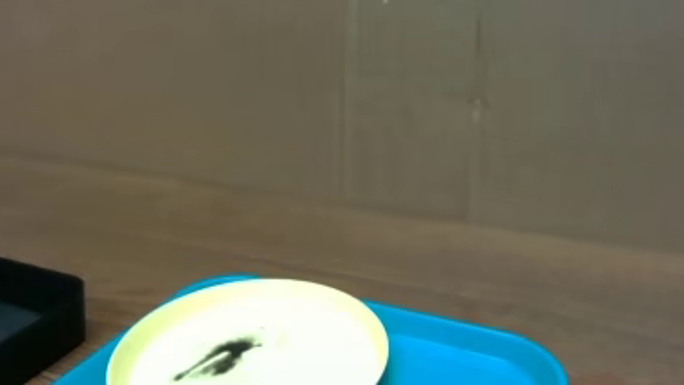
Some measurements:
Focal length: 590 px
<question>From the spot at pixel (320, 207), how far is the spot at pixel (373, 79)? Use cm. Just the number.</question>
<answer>15.6</answer>
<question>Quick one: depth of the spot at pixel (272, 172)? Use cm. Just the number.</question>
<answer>73.2</answer>
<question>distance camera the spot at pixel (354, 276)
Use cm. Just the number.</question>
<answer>52.7</answer>
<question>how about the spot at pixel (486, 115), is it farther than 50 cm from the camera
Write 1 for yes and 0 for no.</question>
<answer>1</answer>
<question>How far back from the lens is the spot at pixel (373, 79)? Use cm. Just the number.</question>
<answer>63.9</answer>
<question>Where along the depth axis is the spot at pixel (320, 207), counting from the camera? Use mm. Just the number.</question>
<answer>686</answer>
